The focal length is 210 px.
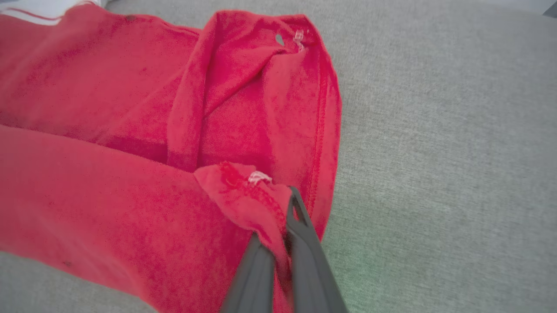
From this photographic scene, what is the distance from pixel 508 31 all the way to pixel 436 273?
0.238 metres

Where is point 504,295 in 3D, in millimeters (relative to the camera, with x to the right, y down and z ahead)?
(145, 91, 127)

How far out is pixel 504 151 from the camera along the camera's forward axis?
0.153 meters

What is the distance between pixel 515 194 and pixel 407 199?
0.079 m

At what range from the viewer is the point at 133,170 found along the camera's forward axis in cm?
11.7

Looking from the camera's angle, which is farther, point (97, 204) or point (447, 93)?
point (447, 93)

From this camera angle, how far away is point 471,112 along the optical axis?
0.163m

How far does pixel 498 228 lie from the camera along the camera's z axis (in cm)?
13.8

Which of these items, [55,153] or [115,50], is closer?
[55,153]

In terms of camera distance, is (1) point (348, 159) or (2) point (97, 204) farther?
(1) point (348, 159)

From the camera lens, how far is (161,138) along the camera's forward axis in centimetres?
15.3

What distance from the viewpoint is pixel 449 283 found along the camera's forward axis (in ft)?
0.428

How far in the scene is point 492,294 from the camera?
128mm

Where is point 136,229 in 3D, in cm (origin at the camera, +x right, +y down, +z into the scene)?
(-7.6, 4.1, 11.4)

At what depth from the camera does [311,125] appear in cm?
15.1

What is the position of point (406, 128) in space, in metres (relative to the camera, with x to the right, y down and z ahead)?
(0.096, -0.019, 0.160)

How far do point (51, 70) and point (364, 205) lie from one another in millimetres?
279

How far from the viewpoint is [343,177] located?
150 millimetres

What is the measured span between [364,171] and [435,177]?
0.050 metres

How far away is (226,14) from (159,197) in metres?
0.133

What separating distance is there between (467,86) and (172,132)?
0.229m
